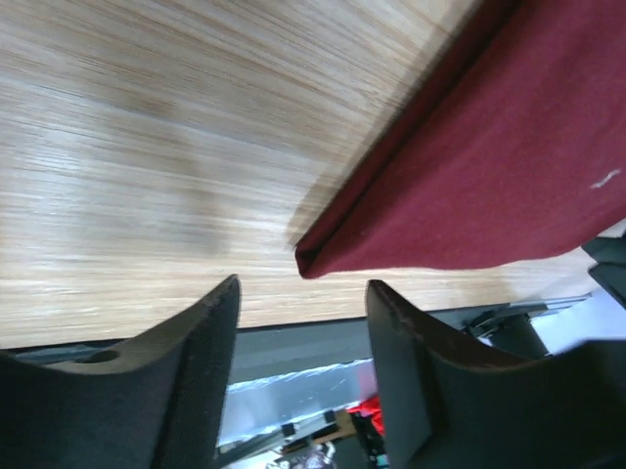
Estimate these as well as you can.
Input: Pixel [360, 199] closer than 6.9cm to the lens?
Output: No
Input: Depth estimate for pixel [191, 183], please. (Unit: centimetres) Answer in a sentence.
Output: Along the camera's viewing axis, pixel [191, 183] is 11.5cm out.
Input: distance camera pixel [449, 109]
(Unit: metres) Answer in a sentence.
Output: Looking through the camera, pixel [449, 109] is about 0.115m away.
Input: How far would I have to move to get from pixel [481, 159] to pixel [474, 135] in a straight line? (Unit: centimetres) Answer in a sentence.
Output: Pixel [481, 159] and pixel [474, 135] sit about 1.8cm from each other.
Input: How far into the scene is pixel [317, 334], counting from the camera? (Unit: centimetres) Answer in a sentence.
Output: In this image, the depth of pixel [317, 334] is roughly 29.5cm.
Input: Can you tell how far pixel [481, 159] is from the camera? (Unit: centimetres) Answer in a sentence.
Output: Along the camera's viewing axis, pixel [481, 159] is 13.4cm out.
